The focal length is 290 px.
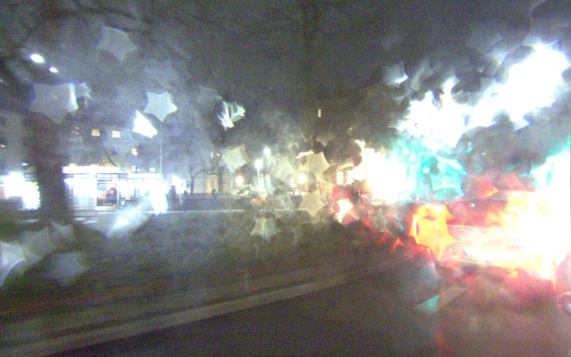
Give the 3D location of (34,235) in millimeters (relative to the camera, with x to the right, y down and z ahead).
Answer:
(-4391, 906, 5068)

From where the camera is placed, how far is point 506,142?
42.2 metres

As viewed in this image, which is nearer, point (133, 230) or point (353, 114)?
point (133, 230)

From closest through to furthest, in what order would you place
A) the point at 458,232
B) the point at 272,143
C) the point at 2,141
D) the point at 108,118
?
the point at 458,232
the point at 272,143
the point at 2,141
the point at 108,118

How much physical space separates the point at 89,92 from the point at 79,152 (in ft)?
168

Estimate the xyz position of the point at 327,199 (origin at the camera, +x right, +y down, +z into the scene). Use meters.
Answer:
(2.73, 1.23, 20.15)

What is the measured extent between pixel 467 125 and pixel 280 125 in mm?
47632

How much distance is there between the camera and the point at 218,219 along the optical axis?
7910 mm

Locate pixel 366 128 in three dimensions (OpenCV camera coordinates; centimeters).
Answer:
(1256, -805, 4669)

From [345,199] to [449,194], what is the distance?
50.8ft

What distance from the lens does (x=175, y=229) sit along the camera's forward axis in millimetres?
6640

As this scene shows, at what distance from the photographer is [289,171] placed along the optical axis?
54.6 m

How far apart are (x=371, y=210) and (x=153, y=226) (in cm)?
630

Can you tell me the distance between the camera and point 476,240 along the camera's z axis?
4329mm

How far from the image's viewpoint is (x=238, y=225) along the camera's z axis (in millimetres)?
7507

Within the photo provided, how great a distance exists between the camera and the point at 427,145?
46.8 feet

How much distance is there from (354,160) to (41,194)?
1047 inches

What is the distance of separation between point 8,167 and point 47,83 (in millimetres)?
54502

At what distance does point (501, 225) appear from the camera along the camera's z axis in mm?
4130

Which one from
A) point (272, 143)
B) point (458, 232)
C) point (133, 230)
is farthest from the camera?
point (272, 143)

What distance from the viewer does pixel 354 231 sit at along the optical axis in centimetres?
698

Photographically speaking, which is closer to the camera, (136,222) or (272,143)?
(136,222)

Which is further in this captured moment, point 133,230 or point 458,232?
point 133,230
